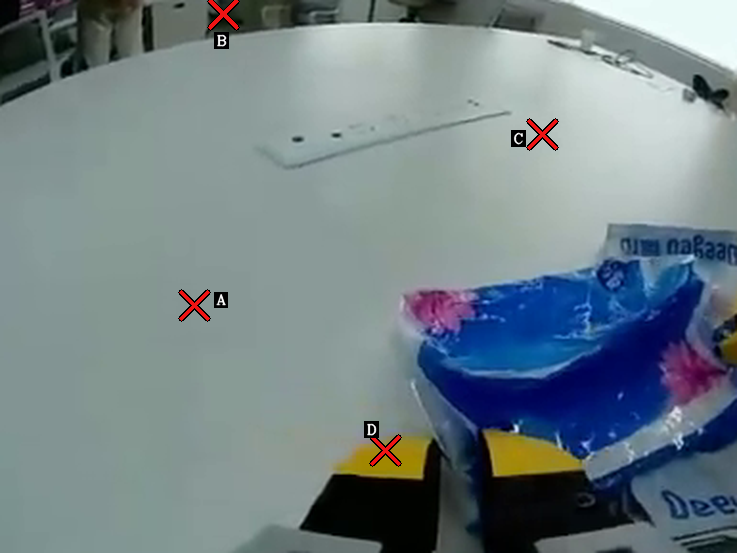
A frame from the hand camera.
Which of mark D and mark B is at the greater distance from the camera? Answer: mark B
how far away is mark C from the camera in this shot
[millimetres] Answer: 386 millimeters
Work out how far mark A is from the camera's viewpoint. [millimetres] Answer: 185 millimeters
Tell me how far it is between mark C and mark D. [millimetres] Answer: 395 millimeters
